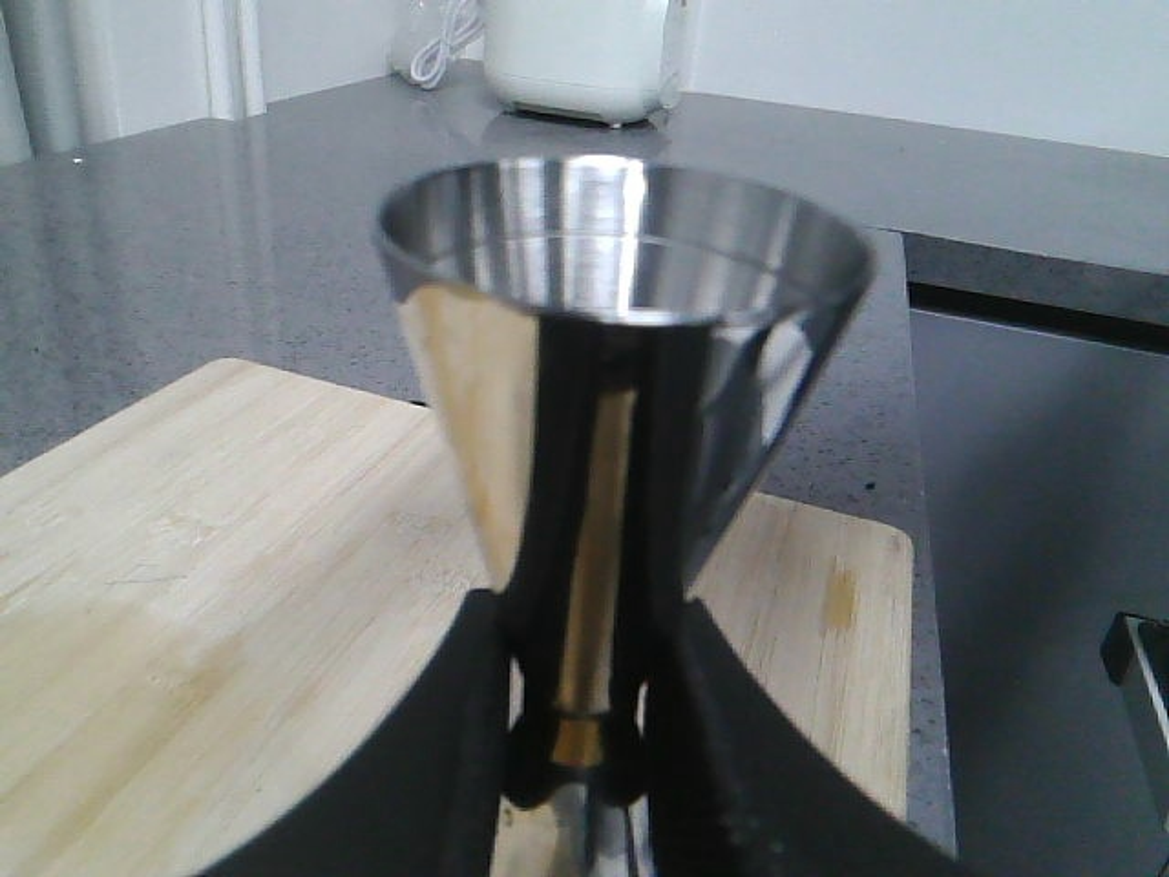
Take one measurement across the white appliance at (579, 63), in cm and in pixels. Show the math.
Physical size: about 21.4 cm
Endpoints: (484, 63), (680, 63)
Apparent size = 680 - 484 = 196 px
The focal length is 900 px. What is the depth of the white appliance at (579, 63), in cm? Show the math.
Depth = focal length * physical size / apparent size = 900 * 21.4 / 196 = 98.3 cm
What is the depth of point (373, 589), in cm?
25.8
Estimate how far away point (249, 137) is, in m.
0.783
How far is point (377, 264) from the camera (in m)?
0.546
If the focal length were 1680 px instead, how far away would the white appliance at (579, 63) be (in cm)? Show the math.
Depth = focal length * physical size / apparent size = 1680 * 21.4 / 196 = 183.4 cm
